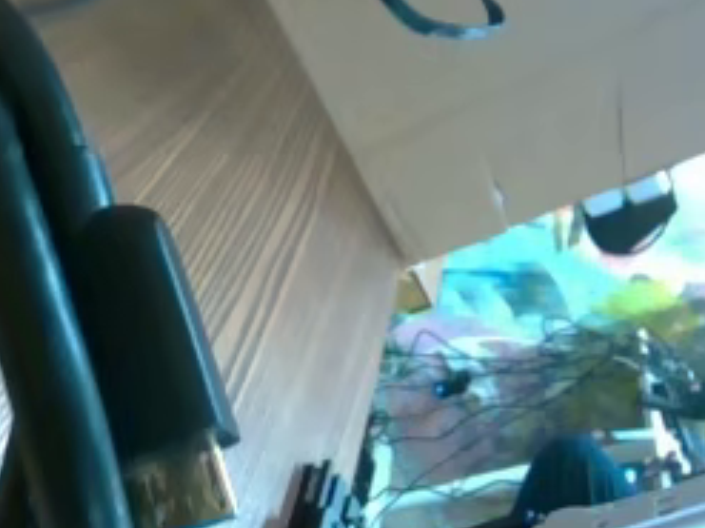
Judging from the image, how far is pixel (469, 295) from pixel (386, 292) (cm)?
182 centimeters
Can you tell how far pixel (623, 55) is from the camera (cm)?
87 centimeters
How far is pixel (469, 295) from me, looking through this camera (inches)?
106 inches
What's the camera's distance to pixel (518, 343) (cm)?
274 centimeters
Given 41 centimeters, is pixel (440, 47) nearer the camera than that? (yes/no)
No
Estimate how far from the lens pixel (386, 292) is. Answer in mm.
909 millimeters
